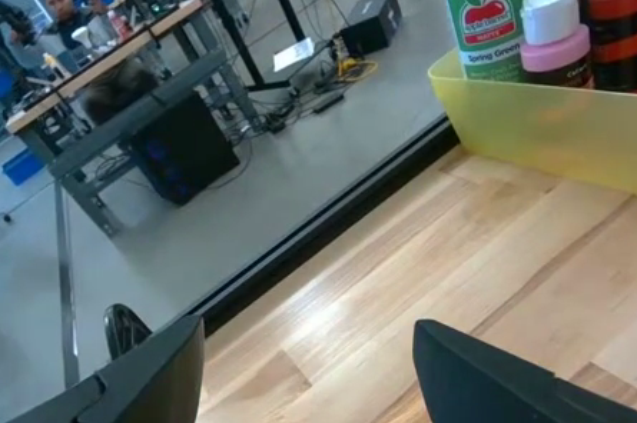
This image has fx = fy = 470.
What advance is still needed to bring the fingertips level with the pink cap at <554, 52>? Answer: about 0.182 metres
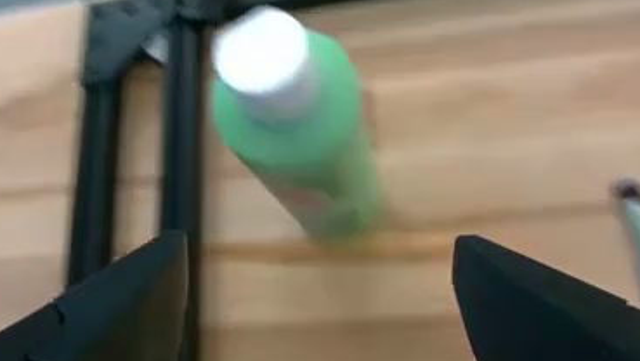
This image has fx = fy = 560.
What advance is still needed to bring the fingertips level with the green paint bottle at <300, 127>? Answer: about 0.070 metres
